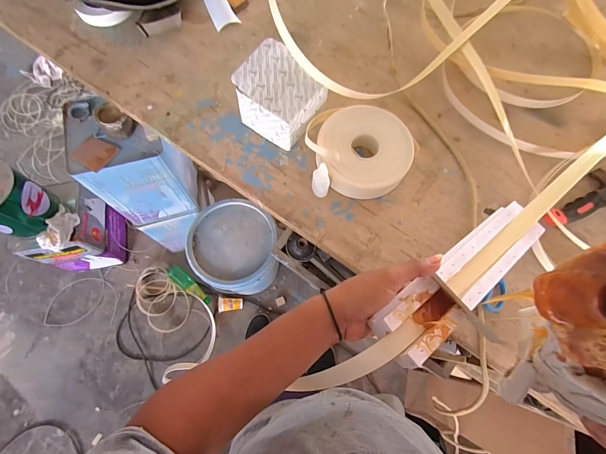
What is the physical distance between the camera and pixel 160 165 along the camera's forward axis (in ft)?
2.789

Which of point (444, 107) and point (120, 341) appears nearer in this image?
point (444, 107)

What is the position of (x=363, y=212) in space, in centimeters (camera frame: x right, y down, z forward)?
(11.3, -2.6, 59.6)

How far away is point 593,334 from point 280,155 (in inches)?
22.13

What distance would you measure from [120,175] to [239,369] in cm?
73.1

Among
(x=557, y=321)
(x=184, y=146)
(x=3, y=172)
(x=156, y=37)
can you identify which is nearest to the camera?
(x=557, y=321)

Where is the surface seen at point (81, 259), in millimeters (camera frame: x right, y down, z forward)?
(-881, 130, 1270)

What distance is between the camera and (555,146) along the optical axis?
25.19 inches

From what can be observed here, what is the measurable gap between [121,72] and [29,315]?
4.019ft

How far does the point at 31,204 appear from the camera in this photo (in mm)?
1039

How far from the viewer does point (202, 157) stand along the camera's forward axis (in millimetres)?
629

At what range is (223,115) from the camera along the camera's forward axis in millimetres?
667

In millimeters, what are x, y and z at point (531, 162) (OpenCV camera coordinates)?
(448, -127, 626)

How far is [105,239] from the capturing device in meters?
1.278

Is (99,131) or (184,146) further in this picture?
(99,131)

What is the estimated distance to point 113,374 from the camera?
49.24 inches

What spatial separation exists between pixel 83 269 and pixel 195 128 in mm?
1078

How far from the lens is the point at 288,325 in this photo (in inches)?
12.57

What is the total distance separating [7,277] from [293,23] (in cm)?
163.8

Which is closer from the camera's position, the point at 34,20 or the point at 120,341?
the point at 34,20

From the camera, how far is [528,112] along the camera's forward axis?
0.680 m

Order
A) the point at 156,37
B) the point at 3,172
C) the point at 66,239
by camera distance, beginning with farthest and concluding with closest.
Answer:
the point at 66,239 → the point at 3,172 → the point at 156,37

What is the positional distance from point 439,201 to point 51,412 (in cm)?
156.8
